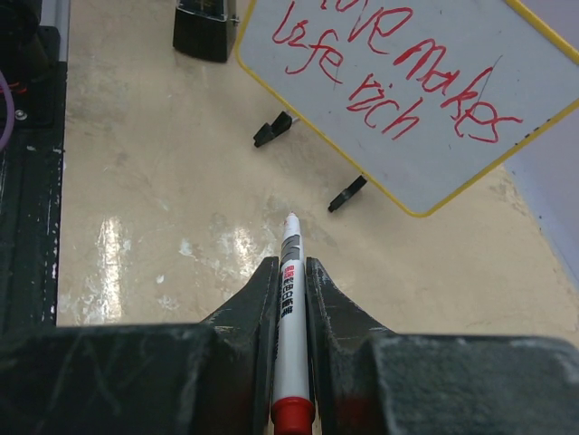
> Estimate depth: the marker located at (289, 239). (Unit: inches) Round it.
I'd estimate 6 inches.
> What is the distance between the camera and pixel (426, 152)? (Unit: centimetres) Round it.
37 centimetres from the camera.
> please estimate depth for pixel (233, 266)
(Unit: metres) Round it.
Looks like 0.44 metres.
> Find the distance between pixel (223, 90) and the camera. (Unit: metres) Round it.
About 0.58 metres.
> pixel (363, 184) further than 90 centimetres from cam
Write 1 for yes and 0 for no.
0
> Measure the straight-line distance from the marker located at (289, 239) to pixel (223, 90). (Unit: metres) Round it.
About 0.49 metres, straight-line.
